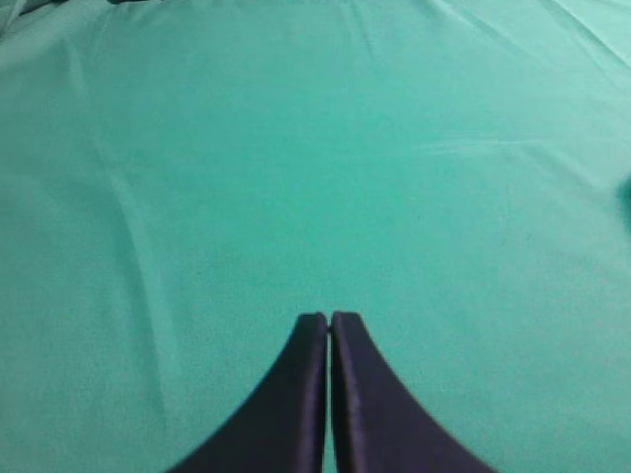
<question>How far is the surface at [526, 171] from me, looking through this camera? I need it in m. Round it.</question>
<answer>That's 0.36 m.</answer>
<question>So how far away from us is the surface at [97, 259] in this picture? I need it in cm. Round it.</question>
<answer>33 cm from the camera.</answer>
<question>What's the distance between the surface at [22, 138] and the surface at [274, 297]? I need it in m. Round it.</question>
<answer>It's about 0.25 m.</answer>
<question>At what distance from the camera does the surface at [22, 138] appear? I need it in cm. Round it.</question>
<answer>Its depth is about 41 cm.</answer>
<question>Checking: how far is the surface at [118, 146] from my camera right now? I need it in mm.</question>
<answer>406 mm.</answer>
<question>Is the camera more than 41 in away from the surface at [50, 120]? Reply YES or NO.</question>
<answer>NO</answer>
